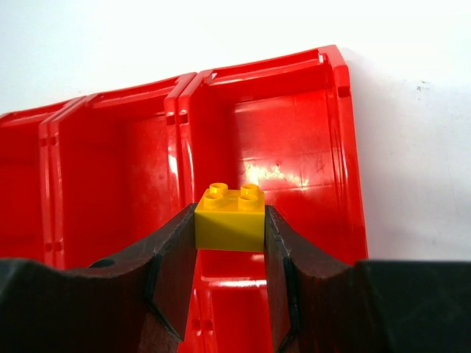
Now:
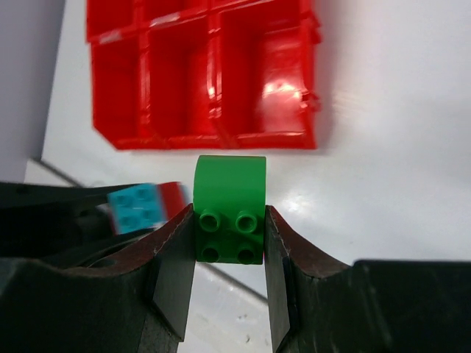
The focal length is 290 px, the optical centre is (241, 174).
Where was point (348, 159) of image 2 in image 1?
out of view
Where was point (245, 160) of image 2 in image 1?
moved
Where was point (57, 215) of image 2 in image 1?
out of view
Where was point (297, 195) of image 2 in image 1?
out of view
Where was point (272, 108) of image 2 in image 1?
out of view
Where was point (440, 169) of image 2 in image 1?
out of view
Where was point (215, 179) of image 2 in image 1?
moved
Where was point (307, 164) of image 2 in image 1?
out of view
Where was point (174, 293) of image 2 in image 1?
on the gripper
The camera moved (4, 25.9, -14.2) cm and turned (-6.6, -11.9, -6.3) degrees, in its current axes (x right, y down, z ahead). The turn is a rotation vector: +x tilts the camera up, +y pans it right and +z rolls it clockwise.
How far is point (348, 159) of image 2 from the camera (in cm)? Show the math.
In image 1: out of view, so can't triangulate
Estimated depth ≈ 36.9 cm
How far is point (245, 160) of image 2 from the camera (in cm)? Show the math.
In image 1: it moved, so can't triangulate
Estimated depth ≈ 14.0 cm
